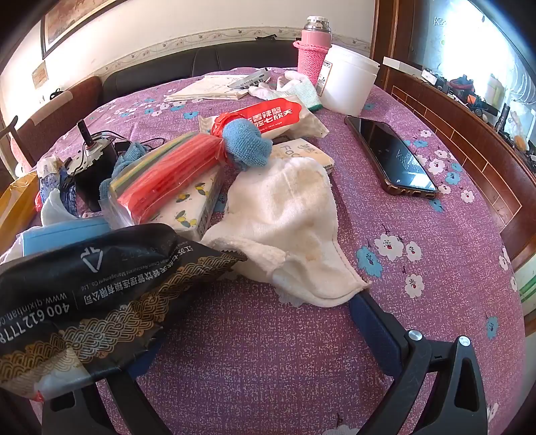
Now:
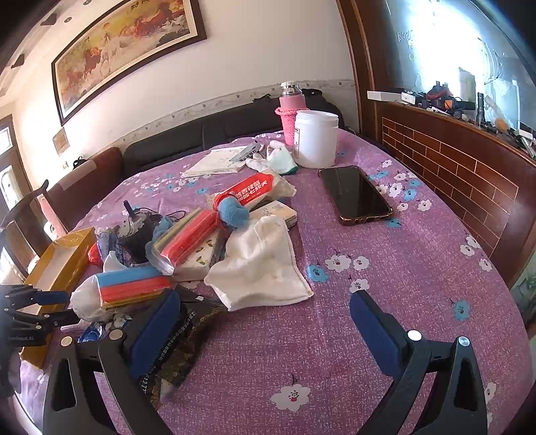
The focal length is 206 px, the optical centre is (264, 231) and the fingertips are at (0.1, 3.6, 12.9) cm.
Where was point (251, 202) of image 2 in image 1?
[266, 135]
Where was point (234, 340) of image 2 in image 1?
[248, 366]
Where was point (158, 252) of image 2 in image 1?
[116, 196]
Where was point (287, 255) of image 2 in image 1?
[331, 225]
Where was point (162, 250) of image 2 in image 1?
[122, 193]
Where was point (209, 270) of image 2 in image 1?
[201, 238]
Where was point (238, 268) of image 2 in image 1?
[257, 238]
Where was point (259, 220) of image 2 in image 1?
[288, 161]
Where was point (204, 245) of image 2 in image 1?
[191, 190]
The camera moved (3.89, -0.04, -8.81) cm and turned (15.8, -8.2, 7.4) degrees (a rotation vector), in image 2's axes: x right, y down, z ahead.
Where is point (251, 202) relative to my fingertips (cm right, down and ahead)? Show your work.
In image 1: (266, 135)
Lens distortion: small
With the camera's turn undone = (266, 135) rotated by (-15.8, 8.2, -7.4) degrees = (286, 196)
Disparity in x = 286 − 251 = 35 px
Pixels from centre = 286 − 264 = 22 px
Depth = (focal length × move right − pixels from centre × move ahead) ÷ disparity = (206 × 3.89 − 22 × (-8.81)) ÷ 35 = (801.34 − (-193.82)) ÷ 35 = 995.16 ÷ 35 = 28.4 cm
Right of the camera = (x − centre x) × depth ÷ focal length = (251 − 264) × 28.4 ÷ 206 = -1.8 cm
Down from the camera = (y − centre y) × depth ÷ focal length = (202 − 231) × 28.4 ÷ 206 = -4.0 cm
From the fingertips = (right, down, depth) − fingertips = (-1.8, -4.0, 28.4) − (0.1, 3.6, 12.9) = (-1.9, -7.6, 15.5) cm
Would closing now pinch that exact spot? no
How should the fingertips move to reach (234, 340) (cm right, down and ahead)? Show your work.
In image 1: (248, 366)
Lens distortion: significant, but it mostly cancels in the depth
With the camera's turn undone = (248, 366) rotated by (-15.8, 8.2, -7.4) degrees = (304, 469)
Disparity in y = 469 − 340 = 129 px
Pixels from centre = 469 − 231 = 238 px
Depth = (focal length × move down − pixels from centre × move ahead) ÷ disparity = (206 × (-0.04) − 238 × (-8.81)) ÷ 129 = (-8.24 − (-2096.78)) ÷ 129 = 2088.54 ÷ 129 = 16.2 cm
Right of the camera ≈ -2.7 cm
Down from the camera ≈ 9.6 cm
From the fingertips = (right, down, depth) − fingertips = (-2.7, 9.6, 16.2) − (0.1, 3.6, 12.9) = (-2.8, 6.0, 3.3) cm
Would closing now pinch that exact spot? no
